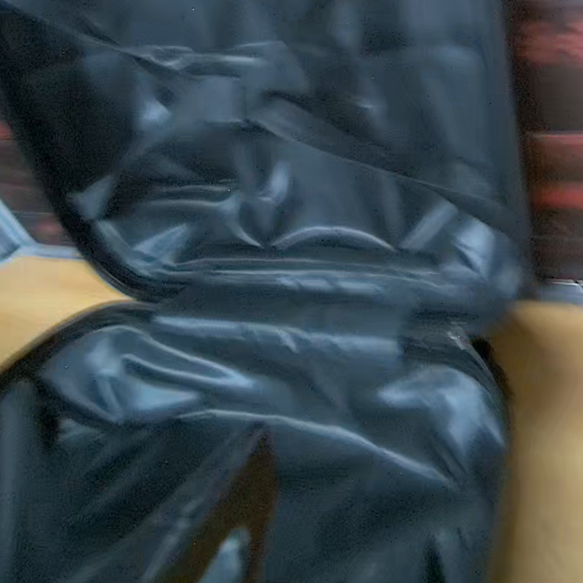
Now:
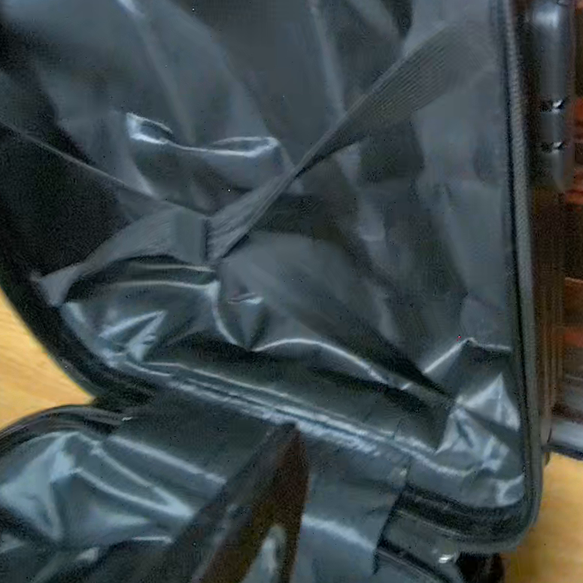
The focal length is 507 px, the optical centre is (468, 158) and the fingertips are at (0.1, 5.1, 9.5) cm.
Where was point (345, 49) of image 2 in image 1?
out of view
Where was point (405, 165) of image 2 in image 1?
[393, 41]
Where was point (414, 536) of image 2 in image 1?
[428, 330]
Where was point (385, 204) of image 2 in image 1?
[380, 75]
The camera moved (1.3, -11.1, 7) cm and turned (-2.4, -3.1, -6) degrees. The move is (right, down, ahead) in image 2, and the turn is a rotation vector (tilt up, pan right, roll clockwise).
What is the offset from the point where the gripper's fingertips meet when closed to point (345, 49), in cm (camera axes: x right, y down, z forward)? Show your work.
Match in image 1: out of view, so can't triangulate
Estimated depth: about 28.2 cm
Right of the camera: about -6.8 cm
Down from the camera: about -5.7 cm
From the fingertips = (right, down, depth) - fingertips = (-6.8, -5.7, 28.2) - (0.1, 5.1, 9.5) = (-6.9, -10.8, 18.7) cm
Between the fingers? no
